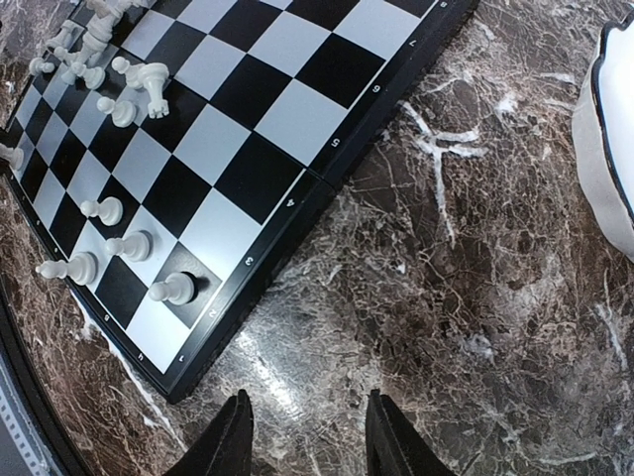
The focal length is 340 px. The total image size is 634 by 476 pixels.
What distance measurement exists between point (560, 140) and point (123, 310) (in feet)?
0.818

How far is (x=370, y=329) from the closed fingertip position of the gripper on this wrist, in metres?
0.068

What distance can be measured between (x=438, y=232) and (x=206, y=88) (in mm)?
135

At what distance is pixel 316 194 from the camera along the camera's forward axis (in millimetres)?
146

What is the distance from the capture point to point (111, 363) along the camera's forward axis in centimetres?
18.8

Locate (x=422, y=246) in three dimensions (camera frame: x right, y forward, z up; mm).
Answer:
(53, 151, -4)

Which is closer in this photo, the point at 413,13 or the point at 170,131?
the point at 413,13

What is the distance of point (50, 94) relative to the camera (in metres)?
0.192

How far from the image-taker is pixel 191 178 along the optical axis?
6.24 inches

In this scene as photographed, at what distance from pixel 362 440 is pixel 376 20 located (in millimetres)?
212

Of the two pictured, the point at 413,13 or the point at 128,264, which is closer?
the point at 413,13

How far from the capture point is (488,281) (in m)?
0.143

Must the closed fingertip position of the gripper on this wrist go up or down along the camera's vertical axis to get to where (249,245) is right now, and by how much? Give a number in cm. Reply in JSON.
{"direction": "up", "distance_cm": 4.9}

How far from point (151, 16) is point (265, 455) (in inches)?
10.91

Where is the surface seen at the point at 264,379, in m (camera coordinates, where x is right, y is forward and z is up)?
(-0.023, 0.165, -0.073)

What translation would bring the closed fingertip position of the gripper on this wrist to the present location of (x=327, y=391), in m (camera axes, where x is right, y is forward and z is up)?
(0.009, 0.064, -0.024)

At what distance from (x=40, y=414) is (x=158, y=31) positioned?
32.1 cm

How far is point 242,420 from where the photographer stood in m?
0.086

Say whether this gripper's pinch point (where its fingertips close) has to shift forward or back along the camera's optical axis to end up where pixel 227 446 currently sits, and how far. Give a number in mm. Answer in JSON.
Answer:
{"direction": "back", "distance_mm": 22}

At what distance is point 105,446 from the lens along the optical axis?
7.48 inches

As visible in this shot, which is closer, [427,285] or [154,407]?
[427,285]

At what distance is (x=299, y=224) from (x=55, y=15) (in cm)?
34.5

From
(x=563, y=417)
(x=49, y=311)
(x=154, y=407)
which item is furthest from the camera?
(x=49, y=311)

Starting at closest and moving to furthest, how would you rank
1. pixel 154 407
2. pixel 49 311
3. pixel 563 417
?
pixel 563 417 → pixel 154 407 → pixel 49 311

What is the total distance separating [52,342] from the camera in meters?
0.203

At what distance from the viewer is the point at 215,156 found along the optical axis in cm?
15.6

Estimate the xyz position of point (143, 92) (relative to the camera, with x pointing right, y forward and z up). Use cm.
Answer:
(-9.5, 16.8, 8.4)
